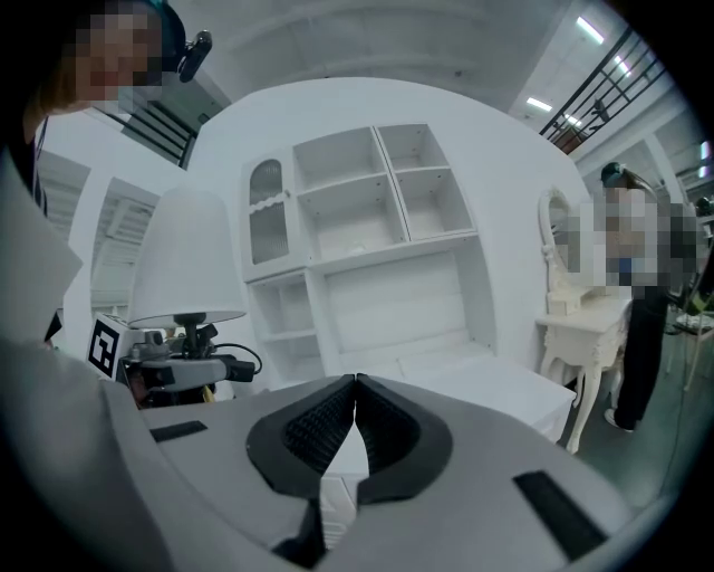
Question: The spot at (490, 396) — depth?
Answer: around 0.38m

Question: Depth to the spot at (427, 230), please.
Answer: around 0.81m

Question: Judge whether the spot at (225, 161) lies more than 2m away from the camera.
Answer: no

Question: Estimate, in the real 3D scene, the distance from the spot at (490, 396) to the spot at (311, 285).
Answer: around 0.71m

